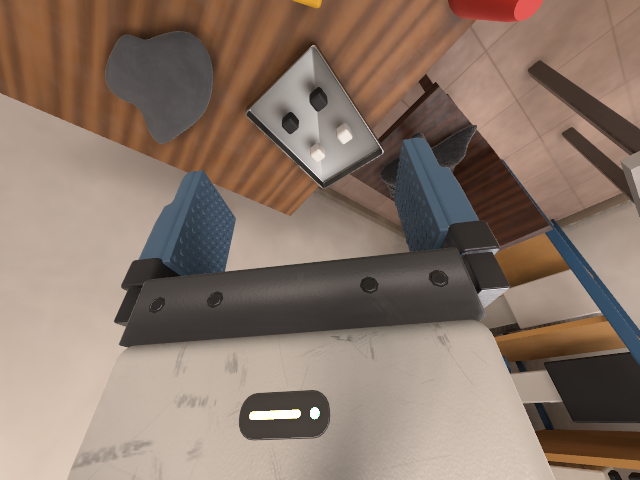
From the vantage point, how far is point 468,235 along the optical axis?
0.073 m

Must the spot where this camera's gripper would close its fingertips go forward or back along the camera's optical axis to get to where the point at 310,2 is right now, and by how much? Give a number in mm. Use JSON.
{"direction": "forward", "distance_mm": 275}

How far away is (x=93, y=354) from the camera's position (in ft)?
2.340

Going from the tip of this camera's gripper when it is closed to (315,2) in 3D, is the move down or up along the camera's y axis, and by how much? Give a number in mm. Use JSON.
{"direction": "up", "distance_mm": 370}

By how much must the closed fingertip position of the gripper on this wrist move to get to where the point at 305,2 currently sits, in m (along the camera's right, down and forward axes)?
(-0.017, -0.371, 0.275)

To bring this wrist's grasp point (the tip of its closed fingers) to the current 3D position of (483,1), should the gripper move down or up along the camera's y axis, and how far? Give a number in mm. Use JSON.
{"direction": "up", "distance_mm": 341}

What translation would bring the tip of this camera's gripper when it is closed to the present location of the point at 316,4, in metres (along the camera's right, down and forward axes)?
(0.001, -0.369, 0.277)

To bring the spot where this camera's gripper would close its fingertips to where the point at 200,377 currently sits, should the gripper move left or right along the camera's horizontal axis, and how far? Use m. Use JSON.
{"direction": "left", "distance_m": 0.021}

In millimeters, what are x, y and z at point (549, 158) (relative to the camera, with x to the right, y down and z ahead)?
(1681, -597, 1750)

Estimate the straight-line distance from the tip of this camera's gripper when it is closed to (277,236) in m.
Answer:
1.272

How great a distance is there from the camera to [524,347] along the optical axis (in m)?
1.631

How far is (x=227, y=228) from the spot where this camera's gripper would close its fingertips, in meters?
0.051

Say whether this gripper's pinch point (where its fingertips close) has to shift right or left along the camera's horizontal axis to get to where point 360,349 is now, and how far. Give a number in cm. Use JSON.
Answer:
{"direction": "right", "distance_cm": 1.6}

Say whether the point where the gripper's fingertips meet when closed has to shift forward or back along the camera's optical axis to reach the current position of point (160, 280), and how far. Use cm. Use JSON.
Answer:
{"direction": "back", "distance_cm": 5.4}

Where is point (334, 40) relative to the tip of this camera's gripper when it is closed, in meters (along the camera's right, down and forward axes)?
(0.037, -0.379, 0.361)

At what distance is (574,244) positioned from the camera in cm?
225.0

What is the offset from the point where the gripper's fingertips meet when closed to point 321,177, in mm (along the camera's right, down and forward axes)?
(12, -173, 647)

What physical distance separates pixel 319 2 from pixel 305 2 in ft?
0.077
